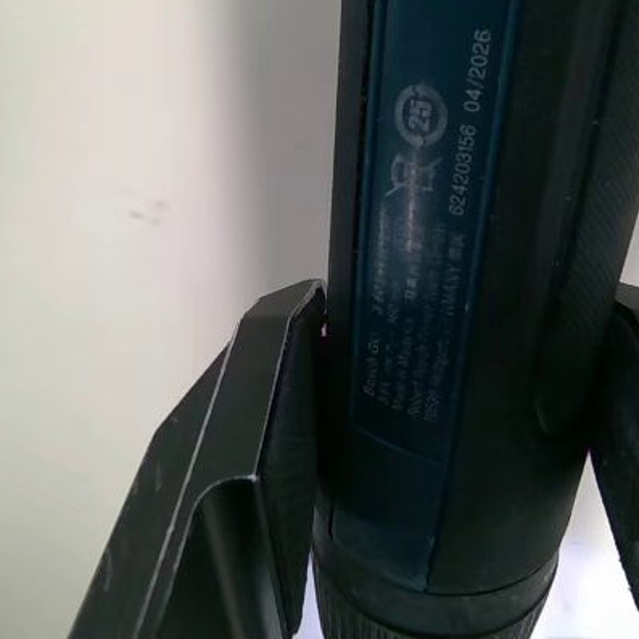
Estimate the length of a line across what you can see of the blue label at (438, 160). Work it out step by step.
Real size ≈ 1.4 cm
Endpoints: (366, 155), (494, 165)
Size in the image = √((494 − 366)² + (165 − 155)²) = 128 px
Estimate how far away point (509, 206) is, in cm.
6.4
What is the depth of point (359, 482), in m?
0.079
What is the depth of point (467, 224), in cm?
6.5
